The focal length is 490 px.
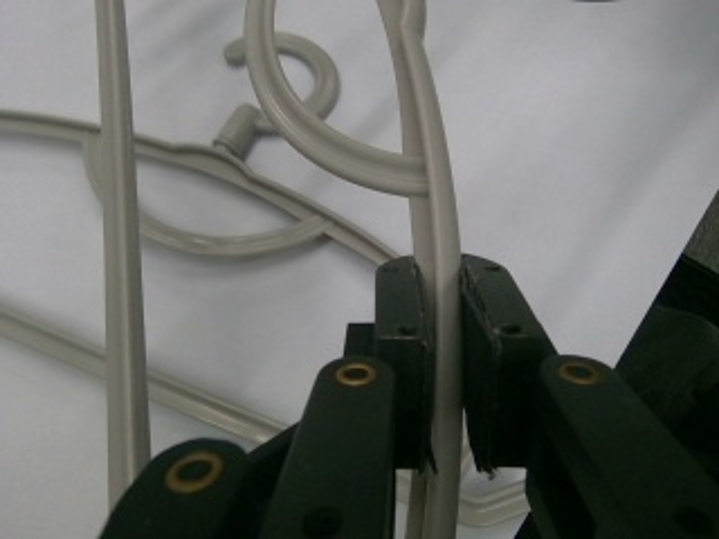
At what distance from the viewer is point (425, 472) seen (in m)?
0.088

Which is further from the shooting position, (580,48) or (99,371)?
(580,48)

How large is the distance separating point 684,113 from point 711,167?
0.111 feet

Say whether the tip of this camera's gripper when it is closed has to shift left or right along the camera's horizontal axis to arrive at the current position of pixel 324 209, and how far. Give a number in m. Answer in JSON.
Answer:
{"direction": "left", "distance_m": 0.031}

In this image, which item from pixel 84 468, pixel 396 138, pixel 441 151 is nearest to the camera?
pixel 441 151

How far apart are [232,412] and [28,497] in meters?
0.076

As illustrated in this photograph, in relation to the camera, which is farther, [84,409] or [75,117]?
[75,117]

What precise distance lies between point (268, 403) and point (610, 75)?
0.794ft

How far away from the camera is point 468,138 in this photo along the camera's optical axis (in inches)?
9.50

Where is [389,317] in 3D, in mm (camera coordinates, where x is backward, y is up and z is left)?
(-82, -8, -5)

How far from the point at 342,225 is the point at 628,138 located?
156 mm

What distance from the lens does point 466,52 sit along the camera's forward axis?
263mm

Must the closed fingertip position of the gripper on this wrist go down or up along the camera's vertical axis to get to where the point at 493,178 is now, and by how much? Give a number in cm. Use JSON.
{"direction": "up", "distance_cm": 5.1}

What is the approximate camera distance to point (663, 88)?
253 mm

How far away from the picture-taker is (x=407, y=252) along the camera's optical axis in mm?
217

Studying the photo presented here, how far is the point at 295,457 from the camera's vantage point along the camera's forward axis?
57mm

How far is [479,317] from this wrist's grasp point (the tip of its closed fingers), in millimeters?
30

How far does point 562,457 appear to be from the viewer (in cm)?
6.0

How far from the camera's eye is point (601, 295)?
210 mm

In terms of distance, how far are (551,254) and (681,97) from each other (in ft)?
0.416

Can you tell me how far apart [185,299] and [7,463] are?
8.4 centimetres

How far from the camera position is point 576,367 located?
71 millimetres

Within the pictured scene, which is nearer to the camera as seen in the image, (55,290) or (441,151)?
(441,151)

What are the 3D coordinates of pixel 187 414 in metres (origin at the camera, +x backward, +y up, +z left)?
(-0.188, -0.055, 0.065)

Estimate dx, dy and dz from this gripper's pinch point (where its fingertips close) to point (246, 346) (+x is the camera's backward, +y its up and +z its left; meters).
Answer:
(-0.088, -0.024, 0.062)

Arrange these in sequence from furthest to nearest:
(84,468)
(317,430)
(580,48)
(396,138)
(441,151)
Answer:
(580,48) > (396,138) > (84,468) > (441,151) > (317,430)

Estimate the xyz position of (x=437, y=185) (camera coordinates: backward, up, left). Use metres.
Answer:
(-0.095, 0.017, -0.015)
